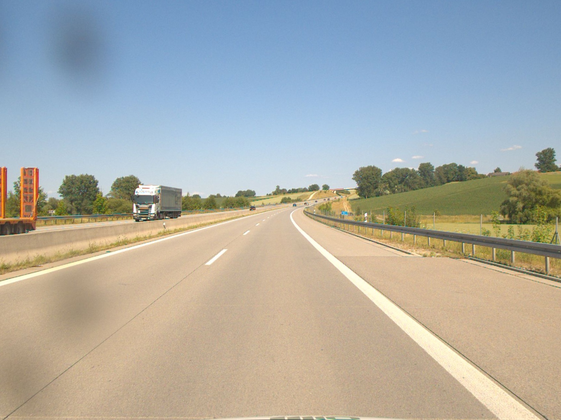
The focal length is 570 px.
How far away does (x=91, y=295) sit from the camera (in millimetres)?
10096

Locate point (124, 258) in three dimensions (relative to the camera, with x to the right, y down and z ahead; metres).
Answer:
(-4.82, 1.43, 17.63)

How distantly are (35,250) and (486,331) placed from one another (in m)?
12.6

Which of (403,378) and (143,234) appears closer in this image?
(403,378)

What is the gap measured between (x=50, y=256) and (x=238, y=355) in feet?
39.6

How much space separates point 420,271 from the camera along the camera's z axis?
14.5 metres

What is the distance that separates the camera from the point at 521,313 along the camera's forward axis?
28.4 feet

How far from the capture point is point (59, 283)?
11.6 m

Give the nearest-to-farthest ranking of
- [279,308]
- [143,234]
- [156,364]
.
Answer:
1. [156,364]
2. [279,308]
3. [143,234]

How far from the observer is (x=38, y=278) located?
40.8 feet

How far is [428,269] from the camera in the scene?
15112 mm

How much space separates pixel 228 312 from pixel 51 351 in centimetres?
298

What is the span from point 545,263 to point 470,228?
6704 mm

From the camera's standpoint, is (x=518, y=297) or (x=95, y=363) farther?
(x=518, y=297)

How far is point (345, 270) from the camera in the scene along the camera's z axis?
14.7 m

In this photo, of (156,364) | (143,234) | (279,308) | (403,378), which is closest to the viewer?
(403,378)

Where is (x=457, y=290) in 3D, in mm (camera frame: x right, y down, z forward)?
(3451, 1506, 11040)

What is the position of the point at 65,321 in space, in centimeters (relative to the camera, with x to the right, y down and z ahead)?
(-296, 146, 781)

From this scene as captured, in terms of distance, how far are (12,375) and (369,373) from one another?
10.9 ft

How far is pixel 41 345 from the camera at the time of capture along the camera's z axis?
634cm

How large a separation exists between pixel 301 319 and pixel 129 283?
4.94m

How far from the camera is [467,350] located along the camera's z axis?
631 cm
